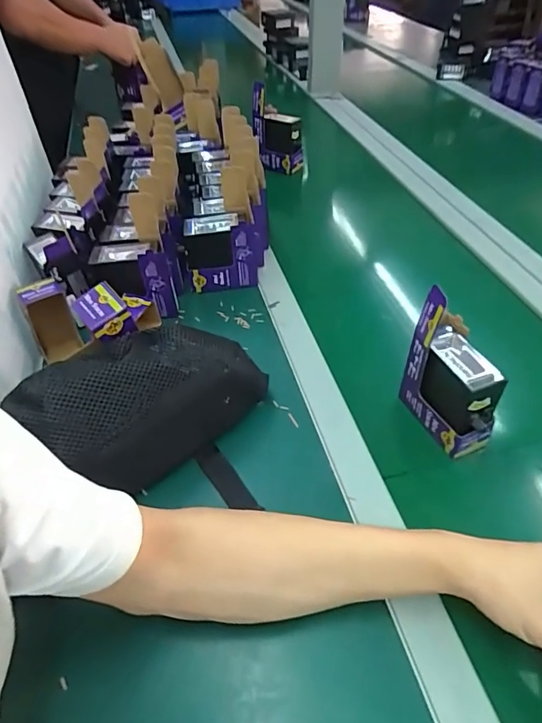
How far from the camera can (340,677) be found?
0.34 metres

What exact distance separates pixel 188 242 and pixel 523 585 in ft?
1.77

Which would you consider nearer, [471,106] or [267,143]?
[267,143]

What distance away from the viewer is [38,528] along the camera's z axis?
26.7 cm

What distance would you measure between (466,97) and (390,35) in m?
1.31

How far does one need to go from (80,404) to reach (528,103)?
1317mm

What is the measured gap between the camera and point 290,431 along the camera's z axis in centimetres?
50.7

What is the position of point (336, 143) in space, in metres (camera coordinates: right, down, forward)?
(0.187, -0.618, 1.340)

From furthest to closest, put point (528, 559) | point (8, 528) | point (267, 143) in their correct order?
point (267, 143) → point (528, 559) → point (8, 528)

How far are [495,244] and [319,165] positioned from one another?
35.32 inches

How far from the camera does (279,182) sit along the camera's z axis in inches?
40.54

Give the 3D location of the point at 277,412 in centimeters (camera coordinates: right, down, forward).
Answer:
(0.7, 5.7, 52.4)

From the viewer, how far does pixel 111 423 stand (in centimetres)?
41.3

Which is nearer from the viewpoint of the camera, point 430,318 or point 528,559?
point 528,559

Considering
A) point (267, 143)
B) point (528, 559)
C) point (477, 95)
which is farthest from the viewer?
point (477, 95)

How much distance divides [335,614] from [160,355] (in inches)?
10.53

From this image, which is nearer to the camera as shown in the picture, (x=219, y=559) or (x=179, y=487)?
(x=219, y=559)

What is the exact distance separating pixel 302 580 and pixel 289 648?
2.16 inches

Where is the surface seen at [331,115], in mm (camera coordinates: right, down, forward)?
(169, -685, 1316)

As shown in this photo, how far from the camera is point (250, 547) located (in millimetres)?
355

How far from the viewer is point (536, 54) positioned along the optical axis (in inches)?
50.15

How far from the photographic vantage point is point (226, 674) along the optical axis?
0.35m

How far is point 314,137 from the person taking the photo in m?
1.42
